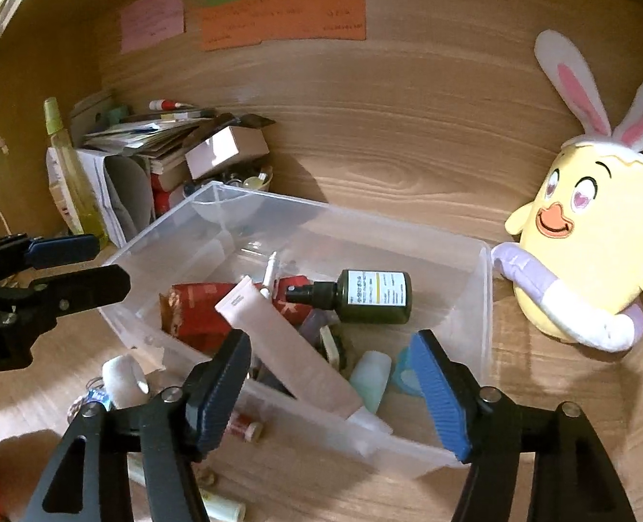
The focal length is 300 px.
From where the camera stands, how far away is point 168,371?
201mm

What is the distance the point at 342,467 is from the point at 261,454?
0.168ft

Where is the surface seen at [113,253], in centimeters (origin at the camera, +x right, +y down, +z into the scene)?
(-27.3, -1.0, 32.2)

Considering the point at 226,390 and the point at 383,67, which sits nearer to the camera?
the point at 226,390

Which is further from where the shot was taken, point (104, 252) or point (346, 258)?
point (104, 252)

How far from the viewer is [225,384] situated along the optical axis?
8.2 cm

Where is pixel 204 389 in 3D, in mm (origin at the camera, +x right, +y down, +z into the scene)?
(-33, 36, 74)

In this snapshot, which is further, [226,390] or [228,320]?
[228,320]

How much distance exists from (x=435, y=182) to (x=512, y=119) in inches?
4.52

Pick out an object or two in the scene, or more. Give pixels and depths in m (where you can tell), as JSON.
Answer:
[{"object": "red foil packet", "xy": [194, 315], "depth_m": 0.208}, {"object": "dark green spray bottle", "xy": [365, 295], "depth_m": 0.207}, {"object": "clear plastic storage bin", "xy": [477, 326]}, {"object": "pale pink squeeze tube", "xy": [293, 351], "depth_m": 0.179}]

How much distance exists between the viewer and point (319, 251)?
272mm

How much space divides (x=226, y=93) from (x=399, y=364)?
35.9cm

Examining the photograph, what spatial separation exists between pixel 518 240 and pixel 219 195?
1.091 ft

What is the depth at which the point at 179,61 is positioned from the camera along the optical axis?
30.8 cm

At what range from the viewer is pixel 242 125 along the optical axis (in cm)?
30.2

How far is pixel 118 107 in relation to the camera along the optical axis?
1.195ft

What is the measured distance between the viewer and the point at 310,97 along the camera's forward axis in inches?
11.73

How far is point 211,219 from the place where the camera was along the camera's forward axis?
0.282 metres
